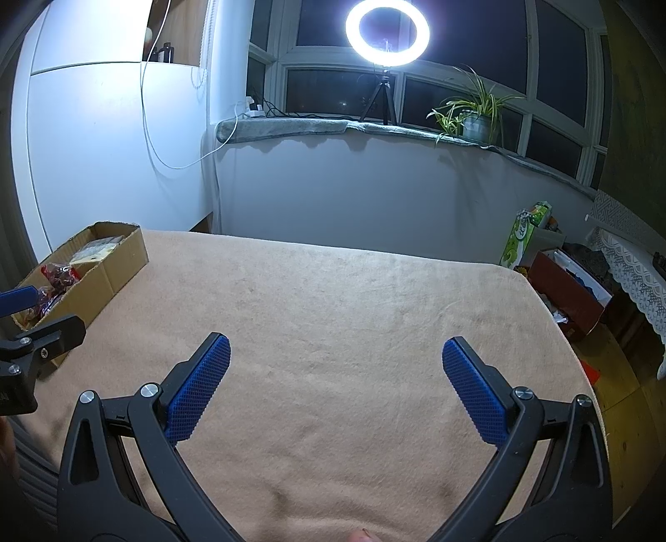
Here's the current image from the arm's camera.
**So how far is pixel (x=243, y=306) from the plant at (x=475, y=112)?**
80.5 cm

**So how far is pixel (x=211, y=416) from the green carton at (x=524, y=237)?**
96.3 cm

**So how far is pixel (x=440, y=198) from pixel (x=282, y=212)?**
51.8 cm

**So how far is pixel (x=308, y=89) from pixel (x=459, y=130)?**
104.8 cm

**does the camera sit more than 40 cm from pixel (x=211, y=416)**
no

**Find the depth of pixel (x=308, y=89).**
125.0 cm

